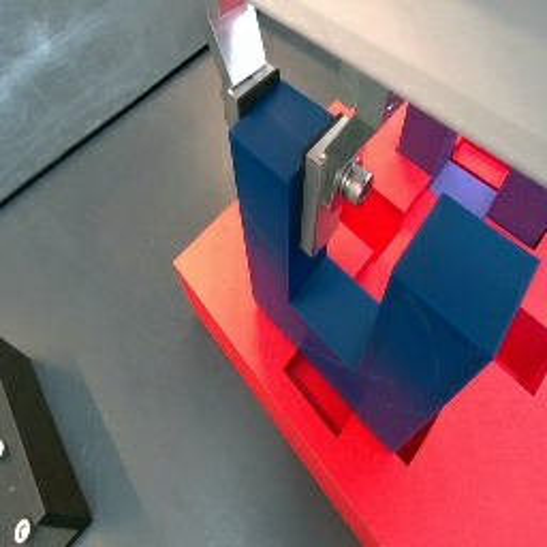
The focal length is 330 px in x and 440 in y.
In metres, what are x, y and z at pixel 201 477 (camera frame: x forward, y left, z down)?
(0.223, 0.044, 0.103)

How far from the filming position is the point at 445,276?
0.323 ft

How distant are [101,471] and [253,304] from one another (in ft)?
0.458

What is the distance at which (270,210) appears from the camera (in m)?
0.135

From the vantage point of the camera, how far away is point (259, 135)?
128mm

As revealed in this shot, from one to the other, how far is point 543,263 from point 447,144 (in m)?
0.082

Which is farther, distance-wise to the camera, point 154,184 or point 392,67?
point 154,184

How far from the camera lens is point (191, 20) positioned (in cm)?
41.1

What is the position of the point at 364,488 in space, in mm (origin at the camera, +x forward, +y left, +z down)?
(164, -48, 80)

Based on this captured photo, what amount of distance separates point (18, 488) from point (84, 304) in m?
0.109

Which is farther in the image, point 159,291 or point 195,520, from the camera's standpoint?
point 159,291

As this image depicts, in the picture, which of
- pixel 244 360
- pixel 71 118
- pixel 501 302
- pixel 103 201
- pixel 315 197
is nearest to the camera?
pixel 501 302

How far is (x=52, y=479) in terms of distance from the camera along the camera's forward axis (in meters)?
0.200

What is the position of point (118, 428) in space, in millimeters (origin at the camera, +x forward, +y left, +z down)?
(241, 108, 85)

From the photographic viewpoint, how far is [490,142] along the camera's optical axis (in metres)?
0.063

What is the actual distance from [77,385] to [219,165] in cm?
19.6

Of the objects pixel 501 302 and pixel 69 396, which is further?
pixel 69 396

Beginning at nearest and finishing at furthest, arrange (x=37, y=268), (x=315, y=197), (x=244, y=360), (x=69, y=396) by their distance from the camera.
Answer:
(x=315, y=197)
(x=244, y=360)
(x=69, y=396)
(x=37, y=268)

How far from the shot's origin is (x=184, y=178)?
1.103ft

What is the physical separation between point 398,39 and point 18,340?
0.326 meters

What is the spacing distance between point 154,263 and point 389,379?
225 millimetres

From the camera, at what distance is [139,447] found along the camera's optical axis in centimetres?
23.4

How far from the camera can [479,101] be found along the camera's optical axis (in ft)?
0.200
